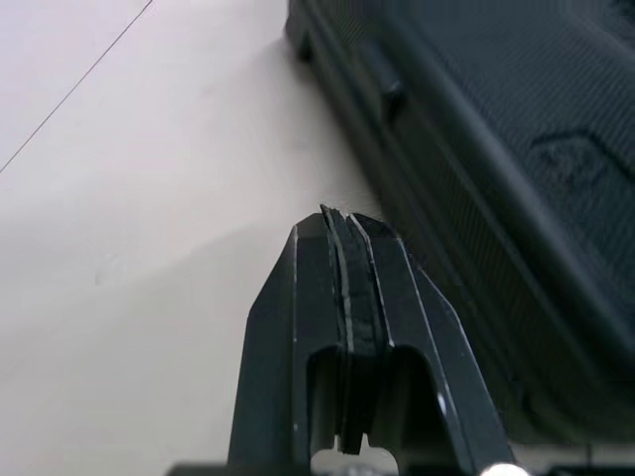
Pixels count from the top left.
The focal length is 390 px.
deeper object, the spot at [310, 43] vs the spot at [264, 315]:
The spot at [310, 43].
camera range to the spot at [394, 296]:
6 centimetres.
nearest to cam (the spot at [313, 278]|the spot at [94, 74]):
The spot at [313, 278].
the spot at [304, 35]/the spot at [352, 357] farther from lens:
The spot at [304, 35].
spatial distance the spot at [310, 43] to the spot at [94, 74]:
11 centimetres.
